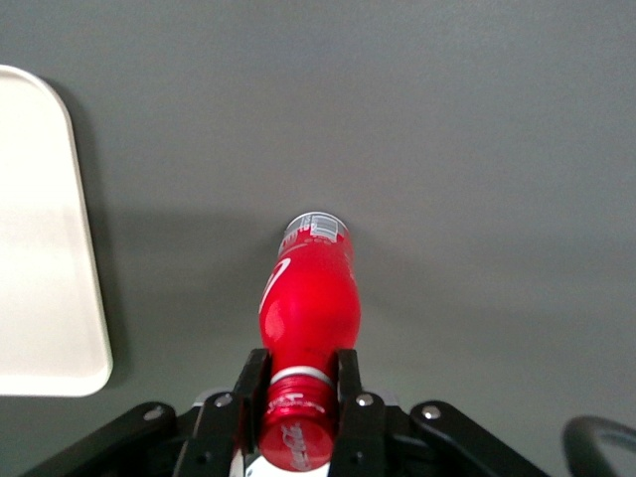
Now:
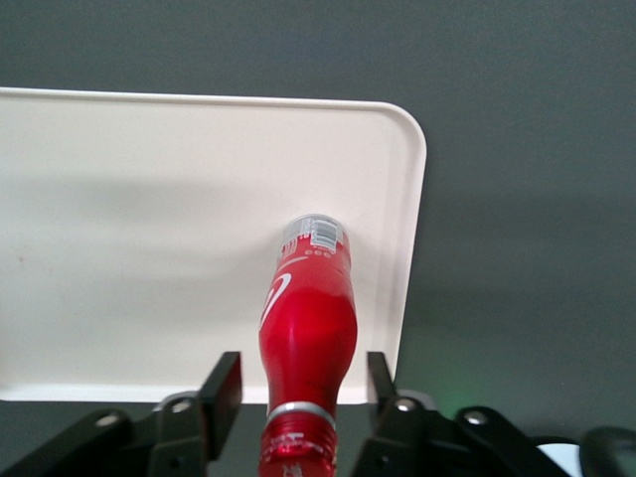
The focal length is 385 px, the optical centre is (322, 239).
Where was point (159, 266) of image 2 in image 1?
out of view
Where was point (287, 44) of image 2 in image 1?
out of view
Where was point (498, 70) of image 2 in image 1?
[131, 35]
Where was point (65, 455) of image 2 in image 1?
on the gripper
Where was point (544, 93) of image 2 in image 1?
[185, 61]
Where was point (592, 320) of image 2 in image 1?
hidden
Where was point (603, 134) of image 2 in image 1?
[259, 105]
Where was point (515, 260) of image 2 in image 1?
[207, 239]
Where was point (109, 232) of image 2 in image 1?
out of view
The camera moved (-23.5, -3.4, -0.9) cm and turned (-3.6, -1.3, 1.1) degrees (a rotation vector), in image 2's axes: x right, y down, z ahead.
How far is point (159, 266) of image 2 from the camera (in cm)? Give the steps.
In image 1: out of view, so can't triangulate
Estimated depth ≈ 30.1 cm
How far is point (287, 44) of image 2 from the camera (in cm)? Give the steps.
In image 1: out of view, so can't triangulate
Estimated depth ≈ 24.1 cm
